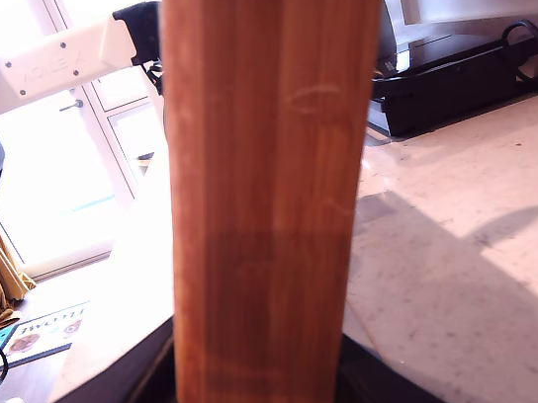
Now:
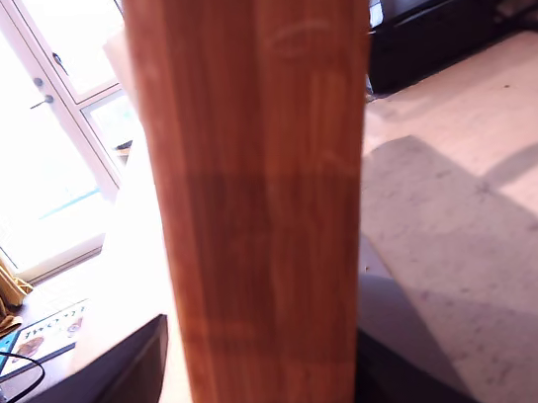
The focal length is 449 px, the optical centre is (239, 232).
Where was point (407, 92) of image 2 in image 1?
[424, 138]
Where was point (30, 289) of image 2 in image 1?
[33, 286]
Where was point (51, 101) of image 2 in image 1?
[81, 105]
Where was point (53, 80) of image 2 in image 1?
[85, 86]
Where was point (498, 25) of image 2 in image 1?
[519, 84]
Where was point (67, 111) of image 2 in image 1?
[95, 117]
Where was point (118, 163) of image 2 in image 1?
[137, 173]
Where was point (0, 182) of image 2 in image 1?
[20, 177]
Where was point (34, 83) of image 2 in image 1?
[66, 86]
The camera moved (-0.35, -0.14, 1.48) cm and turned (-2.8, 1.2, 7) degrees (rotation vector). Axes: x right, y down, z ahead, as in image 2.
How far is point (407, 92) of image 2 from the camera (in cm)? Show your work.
In image 1: (424, 138)
Lens distortion: small
With the camera's turn undone = (424, 138) rotated by (2.8, -1.2, -7) degrees = (401, 94)
Shift in x = 401 - 407 = -6 px, too small to triangulate
Depth by eye: about 58.7 cm
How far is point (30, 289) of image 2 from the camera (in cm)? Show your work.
In image 1: (33, 286)
Lens distortion: small
With the camera's turn undone = (33, 286) rotated by (2.8, -1.2, -7) degrees = (30, 290)
Shift in y = 290 - 289 = 1 px, too small to triangulate
Depth by eye: about 276.6 cm
